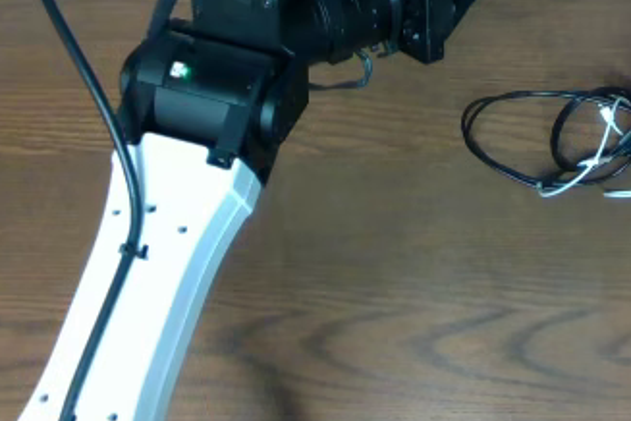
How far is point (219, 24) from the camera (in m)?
0.48
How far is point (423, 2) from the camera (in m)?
0.54
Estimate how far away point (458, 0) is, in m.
0.60
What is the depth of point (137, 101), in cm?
44.7
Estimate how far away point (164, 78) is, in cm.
45.0
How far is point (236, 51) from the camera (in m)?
0.46
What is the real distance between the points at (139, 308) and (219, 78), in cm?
12.1
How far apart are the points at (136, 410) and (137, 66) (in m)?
0.17
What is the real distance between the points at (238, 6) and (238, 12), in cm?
0.4
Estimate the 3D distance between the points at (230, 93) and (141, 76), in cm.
4.8
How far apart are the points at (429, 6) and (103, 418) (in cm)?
29.3
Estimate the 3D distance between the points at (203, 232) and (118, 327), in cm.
6.0
